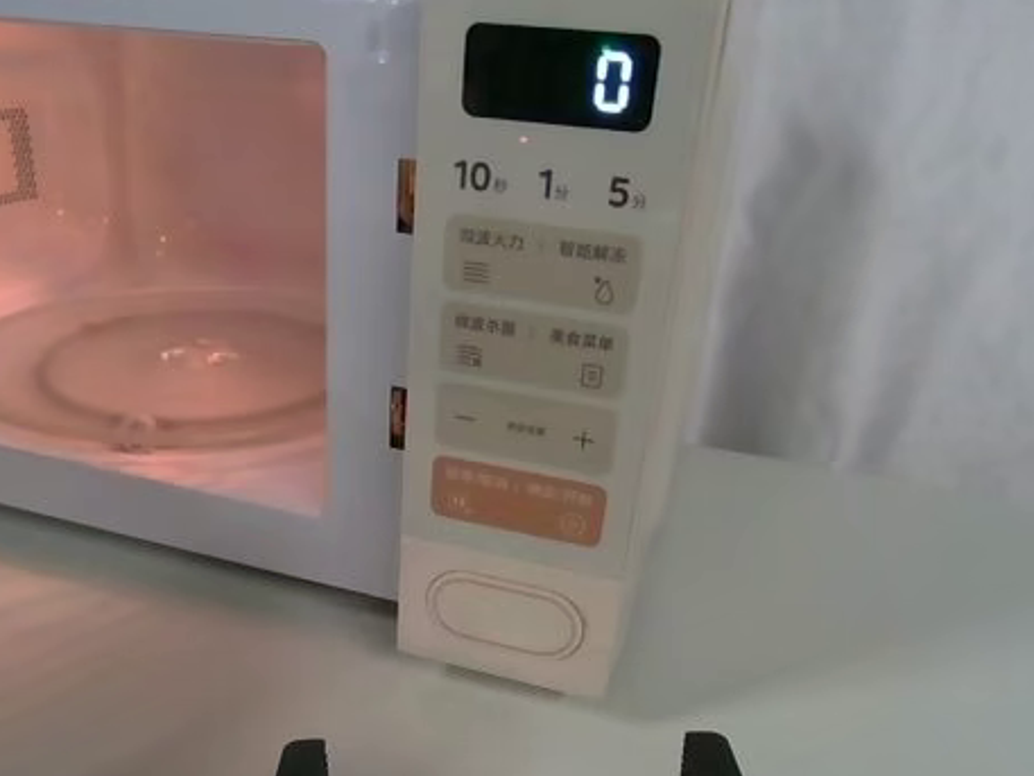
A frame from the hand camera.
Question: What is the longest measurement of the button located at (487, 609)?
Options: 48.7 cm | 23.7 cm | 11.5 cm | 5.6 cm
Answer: 5.6 cm

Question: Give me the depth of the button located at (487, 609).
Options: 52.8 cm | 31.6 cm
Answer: 31.6 cm

